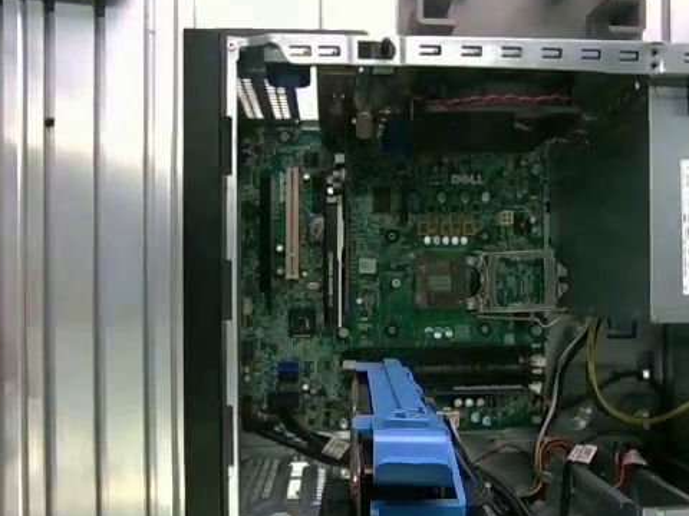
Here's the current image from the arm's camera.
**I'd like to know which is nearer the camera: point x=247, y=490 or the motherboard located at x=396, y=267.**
point x=247, y=490

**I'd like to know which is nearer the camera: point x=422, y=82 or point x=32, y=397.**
point x=422, y=82

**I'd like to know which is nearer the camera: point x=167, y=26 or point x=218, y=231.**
point x=218, y=231

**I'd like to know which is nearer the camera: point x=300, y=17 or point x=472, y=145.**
point x=472, y=145

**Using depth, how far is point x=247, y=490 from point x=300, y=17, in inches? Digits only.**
14.7

